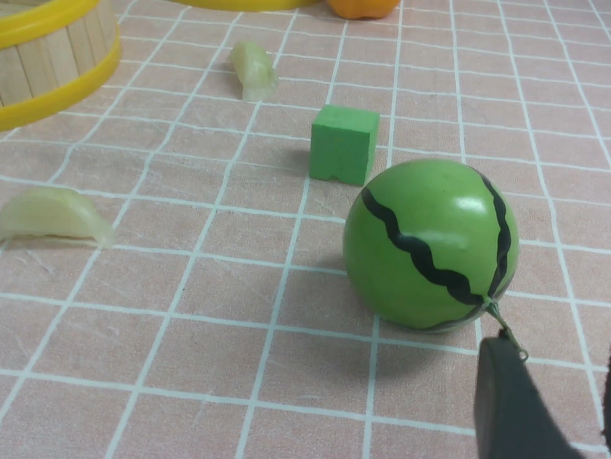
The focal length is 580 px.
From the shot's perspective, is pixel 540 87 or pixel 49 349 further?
pixel 540 87

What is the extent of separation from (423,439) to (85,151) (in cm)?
27.7

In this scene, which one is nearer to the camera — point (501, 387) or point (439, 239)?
point (501, 387)

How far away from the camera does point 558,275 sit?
304 mm

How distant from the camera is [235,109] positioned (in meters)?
0.42

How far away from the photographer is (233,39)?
0.50m

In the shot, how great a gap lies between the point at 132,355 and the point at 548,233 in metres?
0.23

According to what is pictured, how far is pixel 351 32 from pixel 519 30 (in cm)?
15.2

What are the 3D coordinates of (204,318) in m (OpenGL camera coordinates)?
(-0.049, -0.043, -0.282)

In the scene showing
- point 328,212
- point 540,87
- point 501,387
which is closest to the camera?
point 501,387

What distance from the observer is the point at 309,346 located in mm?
270

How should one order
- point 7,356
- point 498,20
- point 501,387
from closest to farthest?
point 501,387, point 7,356, point 498,20

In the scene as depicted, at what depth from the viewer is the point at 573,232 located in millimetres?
328

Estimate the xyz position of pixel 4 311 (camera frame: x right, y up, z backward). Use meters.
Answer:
(-0.145, -0.040, -0.285)

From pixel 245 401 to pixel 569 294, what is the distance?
0.17m

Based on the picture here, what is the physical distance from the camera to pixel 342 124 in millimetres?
339

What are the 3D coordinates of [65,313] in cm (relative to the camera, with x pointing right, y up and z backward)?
(-11.7, -4.1, -28.5)

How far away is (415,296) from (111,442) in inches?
5.41

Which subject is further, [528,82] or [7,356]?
[528,82]

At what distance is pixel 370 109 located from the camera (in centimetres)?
42.2

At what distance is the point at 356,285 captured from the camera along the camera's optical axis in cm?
26.4

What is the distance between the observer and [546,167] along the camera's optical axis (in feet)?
1.22

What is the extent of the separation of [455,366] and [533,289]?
2.68 inches
